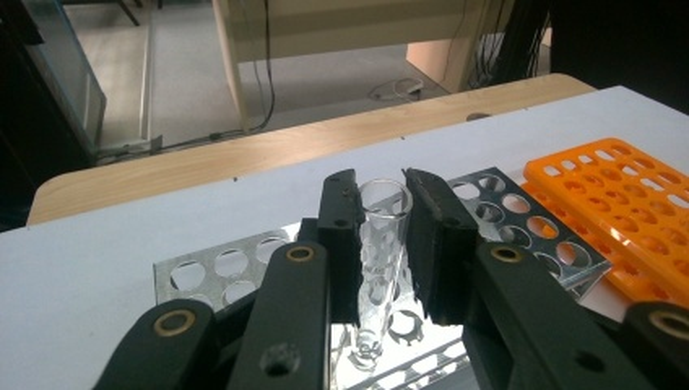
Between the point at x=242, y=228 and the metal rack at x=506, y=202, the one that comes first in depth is the metal rack at x=506, y=202.
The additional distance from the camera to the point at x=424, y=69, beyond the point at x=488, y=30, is 39 cm.
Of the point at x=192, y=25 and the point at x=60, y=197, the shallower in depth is the point at x=60, y=197.
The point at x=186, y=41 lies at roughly 257 cm from the camera.
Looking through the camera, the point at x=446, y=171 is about 38 cm away.
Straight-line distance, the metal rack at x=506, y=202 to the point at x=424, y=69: 204 cm.
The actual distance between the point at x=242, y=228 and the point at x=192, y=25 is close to 311 cm.
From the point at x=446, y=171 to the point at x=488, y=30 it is 166 cm.
